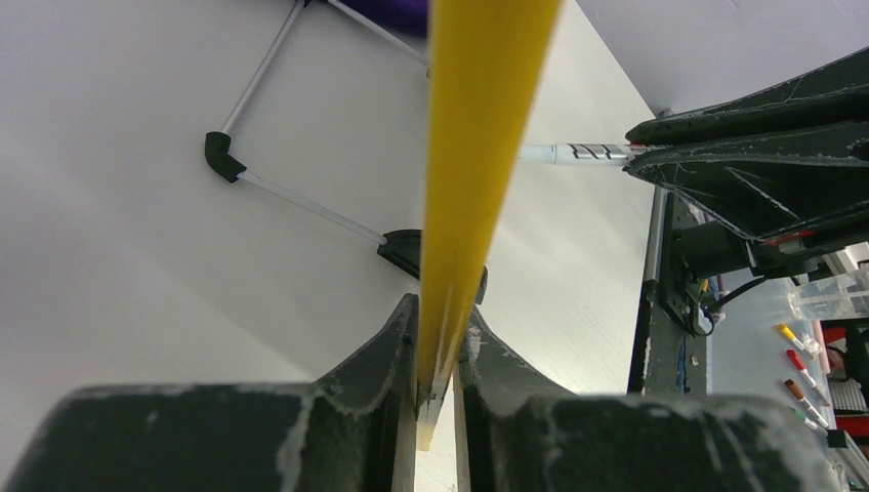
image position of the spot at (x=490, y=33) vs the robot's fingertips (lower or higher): Higher.
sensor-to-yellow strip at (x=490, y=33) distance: 3.8 cm.
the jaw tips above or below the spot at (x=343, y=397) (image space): Above.
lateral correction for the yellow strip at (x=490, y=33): Right by 0.6 cm.
